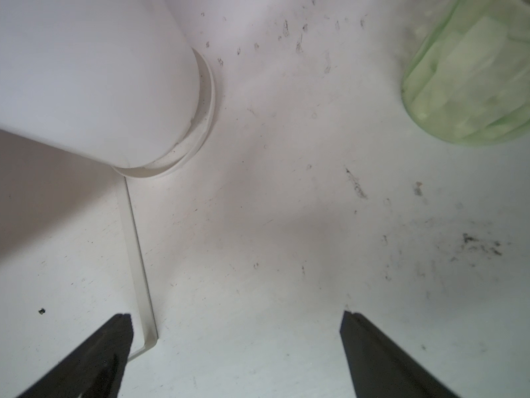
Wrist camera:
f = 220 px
How do I reposition the tool tip sideways and up or down so it's aimed at the white cup located at <71, 76>?
That's 0.068 m to the left and 0.088 m up.

How do I reposition the tool tip sideways and up or down so it's aimed at the green jar located at <484, 76>?
That's 0.107 m to the right and 0.088 m up.

